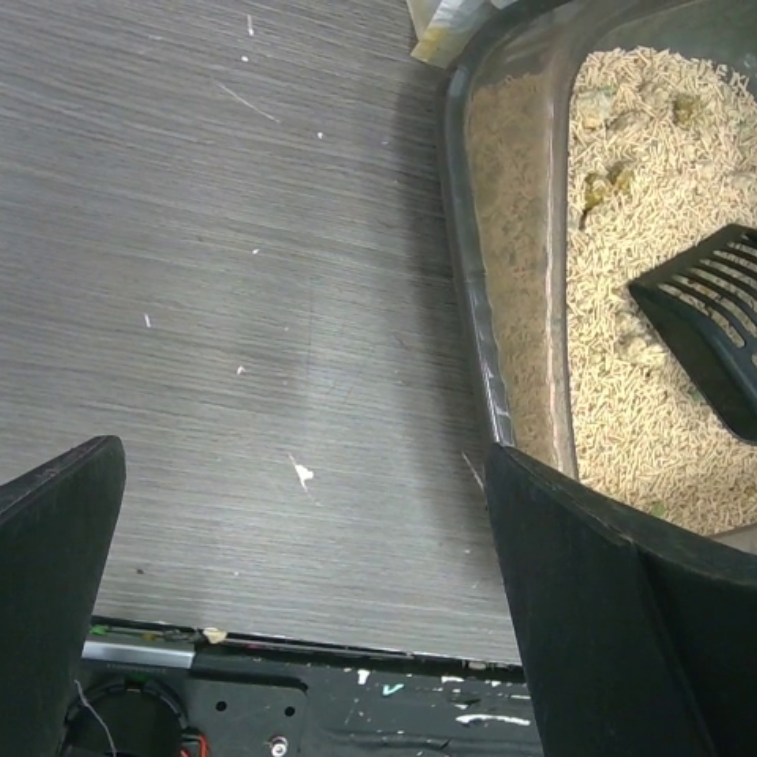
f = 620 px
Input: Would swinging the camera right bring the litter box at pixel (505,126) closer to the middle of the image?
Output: yes
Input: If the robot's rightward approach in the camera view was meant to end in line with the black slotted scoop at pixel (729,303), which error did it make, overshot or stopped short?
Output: stopped short
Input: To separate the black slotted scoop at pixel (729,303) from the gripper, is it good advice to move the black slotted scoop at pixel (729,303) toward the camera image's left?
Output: no
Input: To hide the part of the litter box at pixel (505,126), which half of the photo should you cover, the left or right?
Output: right
